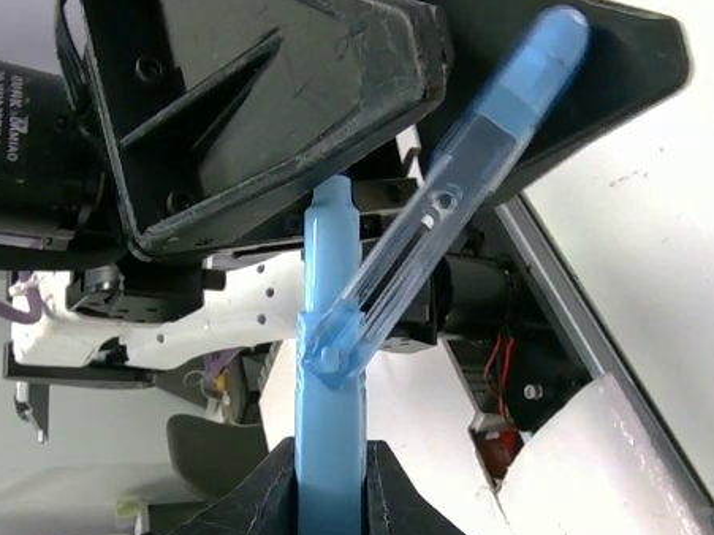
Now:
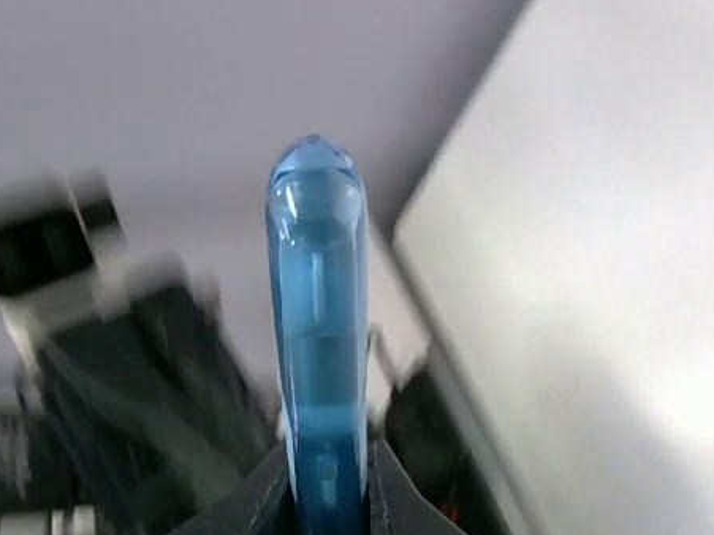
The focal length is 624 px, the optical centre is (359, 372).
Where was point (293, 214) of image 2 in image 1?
moved
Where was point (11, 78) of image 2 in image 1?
out of view
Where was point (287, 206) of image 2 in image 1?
moved
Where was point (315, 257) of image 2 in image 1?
moved
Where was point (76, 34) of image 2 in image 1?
out of view
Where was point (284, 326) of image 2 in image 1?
moved
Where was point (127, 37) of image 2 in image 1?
out of view
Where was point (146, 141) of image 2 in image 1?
out of view
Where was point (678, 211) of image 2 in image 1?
out of view
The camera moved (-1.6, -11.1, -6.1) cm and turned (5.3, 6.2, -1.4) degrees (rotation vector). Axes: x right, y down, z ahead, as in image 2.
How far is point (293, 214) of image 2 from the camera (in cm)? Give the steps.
In image 1: it moved, so can't triangulate
Depth ~ 9.4 cm
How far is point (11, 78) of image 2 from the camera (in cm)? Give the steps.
In image 1: out of view, so can't triangulate
Depth ~ 47.0 cm
